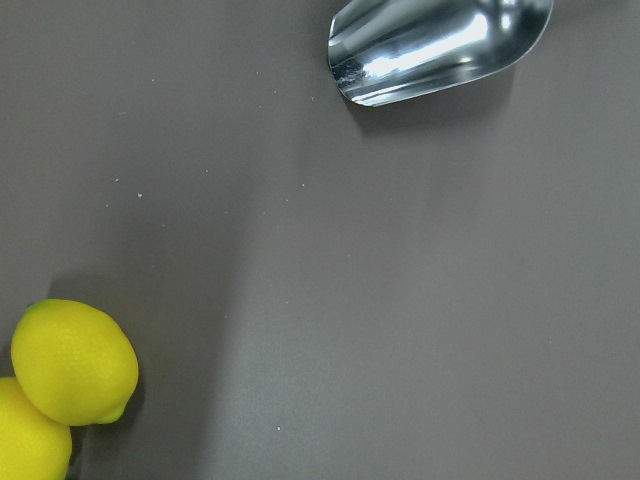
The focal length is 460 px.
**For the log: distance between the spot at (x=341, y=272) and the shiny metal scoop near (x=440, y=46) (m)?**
0.169

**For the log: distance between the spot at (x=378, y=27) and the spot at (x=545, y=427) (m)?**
0.313

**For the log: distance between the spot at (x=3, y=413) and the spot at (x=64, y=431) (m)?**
0.038

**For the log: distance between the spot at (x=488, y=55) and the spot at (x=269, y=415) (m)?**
0.296

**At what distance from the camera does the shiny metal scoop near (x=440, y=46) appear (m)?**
0.310

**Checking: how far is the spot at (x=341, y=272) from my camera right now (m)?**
0.338

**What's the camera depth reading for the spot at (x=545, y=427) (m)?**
0.345

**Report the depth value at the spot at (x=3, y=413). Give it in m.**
0.282

